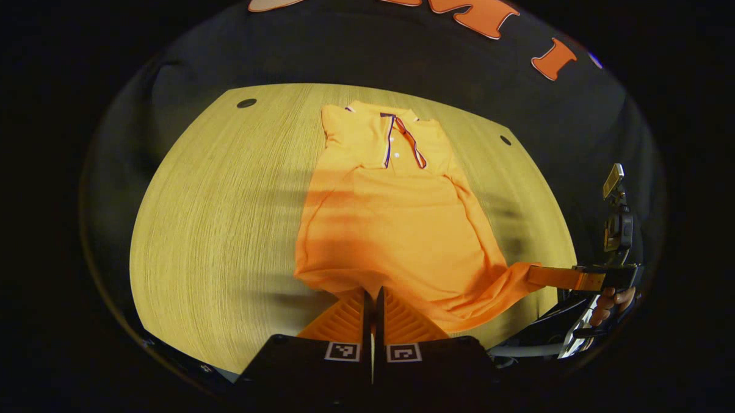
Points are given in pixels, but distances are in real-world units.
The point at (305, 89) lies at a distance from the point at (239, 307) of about 24.6 in.
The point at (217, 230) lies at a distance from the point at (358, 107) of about 16.8 in.
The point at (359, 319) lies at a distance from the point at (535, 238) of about 17.8 in.
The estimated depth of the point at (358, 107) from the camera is 16.8 in.
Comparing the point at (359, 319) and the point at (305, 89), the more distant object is the point at (305, 89).
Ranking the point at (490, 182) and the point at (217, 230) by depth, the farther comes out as the point at (490, 182).
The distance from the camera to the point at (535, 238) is 12.6 in.
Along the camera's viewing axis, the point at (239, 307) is 6.7 in out.
